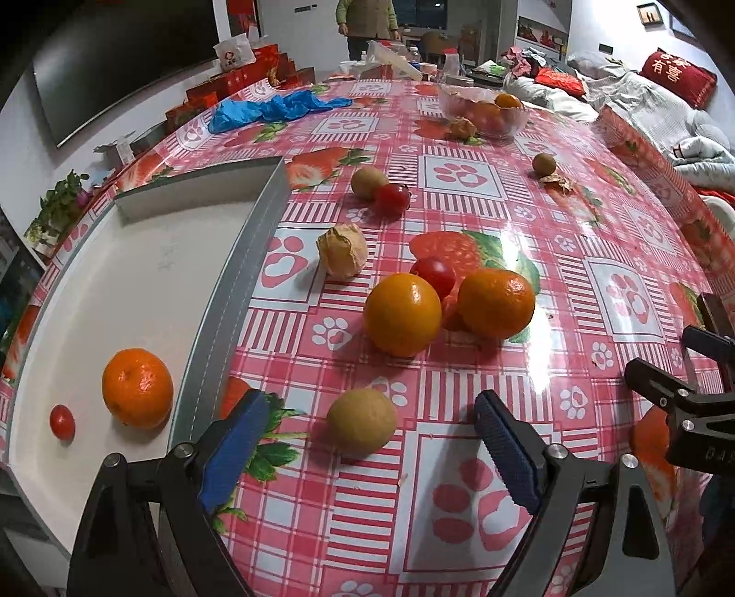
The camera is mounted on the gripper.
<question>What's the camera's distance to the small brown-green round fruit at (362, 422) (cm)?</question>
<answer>9.6 cm</answer>
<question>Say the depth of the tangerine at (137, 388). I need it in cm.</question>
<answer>8.9 cm</answer>
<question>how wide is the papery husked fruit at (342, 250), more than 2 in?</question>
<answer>No</answer>
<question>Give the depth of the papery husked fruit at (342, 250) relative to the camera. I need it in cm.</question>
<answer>14.0 cm</answer>
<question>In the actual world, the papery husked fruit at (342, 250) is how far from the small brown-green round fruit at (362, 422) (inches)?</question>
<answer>3.3 in</answer>
